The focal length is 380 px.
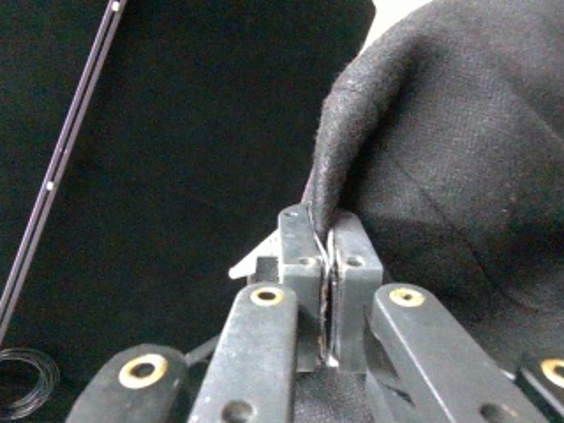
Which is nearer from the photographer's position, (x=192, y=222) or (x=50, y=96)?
(x=50, y=96)

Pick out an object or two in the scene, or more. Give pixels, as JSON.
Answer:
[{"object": "black cloth", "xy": [510, 168]}]

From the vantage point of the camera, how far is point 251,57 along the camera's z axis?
120.5 centimetres

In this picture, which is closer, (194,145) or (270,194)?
(194,145)

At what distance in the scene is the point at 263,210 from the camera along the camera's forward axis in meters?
1.375

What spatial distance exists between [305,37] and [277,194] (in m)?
0.533

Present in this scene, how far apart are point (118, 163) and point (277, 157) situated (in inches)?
20.17

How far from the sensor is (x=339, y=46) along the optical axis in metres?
1.307

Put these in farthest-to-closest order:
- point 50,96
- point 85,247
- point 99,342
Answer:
point 99,342
point 85,247
point 50,96

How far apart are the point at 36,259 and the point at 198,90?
69.9 cm

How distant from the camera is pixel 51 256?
45.02 inches

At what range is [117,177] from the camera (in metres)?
1.152

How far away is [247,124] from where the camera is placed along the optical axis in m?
1.261

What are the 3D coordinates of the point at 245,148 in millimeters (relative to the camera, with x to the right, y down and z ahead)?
(-120, -209, 1283)

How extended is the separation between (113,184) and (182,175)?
0.206 meters

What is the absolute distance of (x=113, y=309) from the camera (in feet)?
4.154

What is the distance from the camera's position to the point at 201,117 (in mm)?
1199

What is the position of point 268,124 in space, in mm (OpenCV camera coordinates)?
(-44, -293, 1289)
